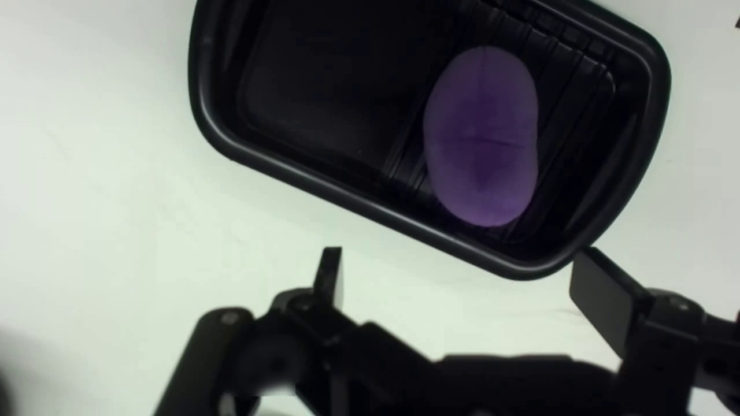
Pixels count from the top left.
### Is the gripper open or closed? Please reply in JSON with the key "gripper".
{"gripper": "open"}

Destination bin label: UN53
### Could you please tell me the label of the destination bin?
It's UN53.

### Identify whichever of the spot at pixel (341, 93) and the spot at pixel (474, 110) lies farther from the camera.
The spot at pixel (341, 93) is deeper.

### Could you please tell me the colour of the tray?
The tray is black.

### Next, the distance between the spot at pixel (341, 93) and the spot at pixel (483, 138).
9.8 centimeters or so.

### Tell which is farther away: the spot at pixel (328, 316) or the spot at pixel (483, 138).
The spot at pixel (483, 138) is the farther one.

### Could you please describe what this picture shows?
A rounded purple object lies in a black tray on a white surface, with a dark gripper at the bottom of the view.

